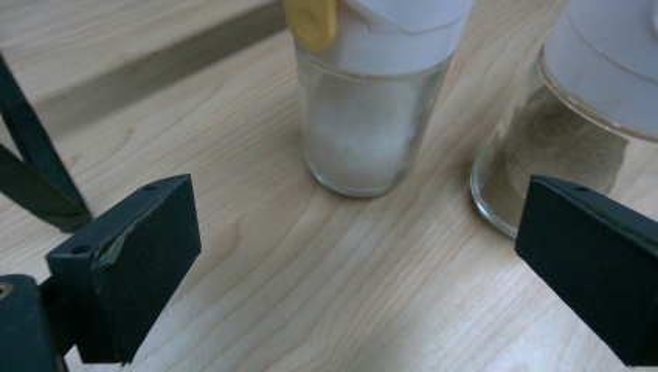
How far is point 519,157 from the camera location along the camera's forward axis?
146 mm

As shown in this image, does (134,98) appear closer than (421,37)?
No

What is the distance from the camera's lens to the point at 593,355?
0.485ft

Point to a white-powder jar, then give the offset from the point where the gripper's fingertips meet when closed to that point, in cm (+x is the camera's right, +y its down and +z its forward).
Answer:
(365, 132), offset (0.5, -2.4, 2.8)

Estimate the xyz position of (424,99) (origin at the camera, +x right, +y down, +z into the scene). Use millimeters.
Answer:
(37, -34, 133)

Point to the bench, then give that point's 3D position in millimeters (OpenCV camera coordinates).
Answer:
(326, 285), at (-1, 47, 159)

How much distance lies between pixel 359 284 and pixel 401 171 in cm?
6.0

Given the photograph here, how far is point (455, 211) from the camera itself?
182mm

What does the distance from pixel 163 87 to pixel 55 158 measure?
7.7cm

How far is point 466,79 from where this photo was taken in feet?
0.79

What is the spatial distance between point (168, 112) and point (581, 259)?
0.725ft

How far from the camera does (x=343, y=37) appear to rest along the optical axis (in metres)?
0.10

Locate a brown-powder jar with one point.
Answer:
[559, 140]

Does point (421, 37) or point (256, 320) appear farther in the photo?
point (256, 320)

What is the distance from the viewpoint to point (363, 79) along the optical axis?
11.6cm

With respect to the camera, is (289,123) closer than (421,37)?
No

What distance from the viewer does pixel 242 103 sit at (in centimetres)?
22.1

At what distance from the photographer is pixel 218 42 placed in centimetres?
25.3

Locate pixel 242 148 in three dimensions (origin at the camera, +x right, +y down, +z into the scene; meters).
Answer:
(-0.052, -0.023, 0.202)
